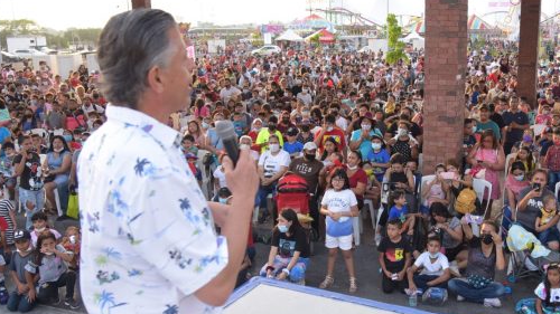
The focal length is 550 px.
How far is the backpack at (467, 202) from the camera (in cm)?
636.7
